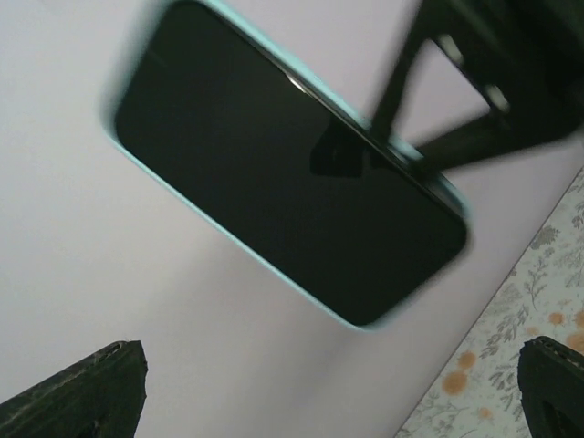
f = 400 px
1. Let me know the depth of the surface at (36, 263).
Roughly 402 millimeters.
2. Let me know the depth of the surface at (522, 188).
Roughly 658 millimeters.
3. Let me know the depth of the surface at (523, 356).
Roughly 88 millimeters.
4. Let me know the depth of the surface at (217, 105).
Roughly 152 millimeters.
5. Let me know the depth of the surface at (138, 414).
Roughly 95 millimeters.
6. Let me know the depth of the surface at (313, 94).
Roughly 142 millimeters.
